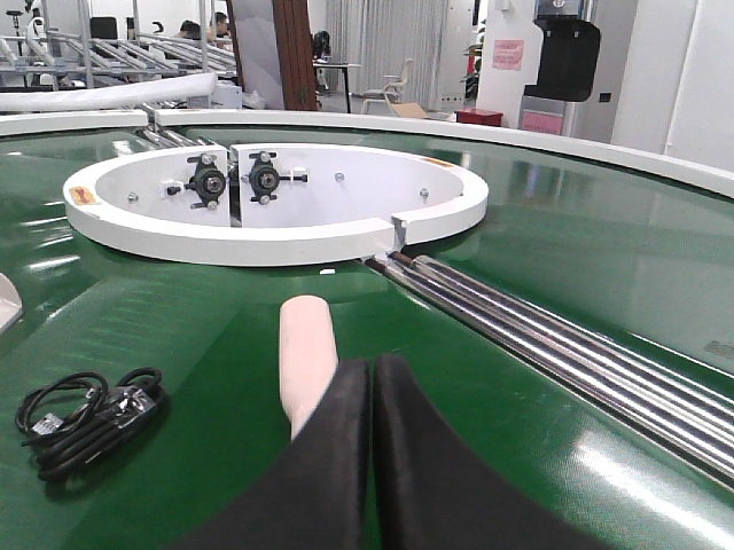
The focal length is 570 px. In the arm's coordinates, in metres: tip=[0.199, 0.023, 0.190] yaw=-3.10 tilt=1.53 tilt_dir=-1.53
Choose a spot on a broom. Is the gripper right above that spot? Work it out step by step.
Broom: pixel (307, 355)
Spot straight below the gripper: (370, 397)
Offset right in the picture ≈ -0.030 m
Offset up in the picture ≈ 0.209 m
Picture right, in the arm's axes = (cos(yaw), sin(yaw)) = (cos(-3.10), sin(-3.10)) = (-0.999, -0.042)
Picture up, in the arm's axes = (-sin(yaw), cos(yaw)) = (0.042, -0.999)
Move = offset right × picture right + offset up × picture up = -0.030 × (-0.999, -0.042) + 0.209 × (0.042, -0.999) = (0.039, -0.208) m
New position = tip + move = (0.199, 0.023) + (0.039, -0.208) = (0.238, -0.185) m
Length of the move = √(0.039² + (-0.208)²) = 0.212 m
Lined up (within 0.02 m)? 0.212 ≥ 0.02, so no
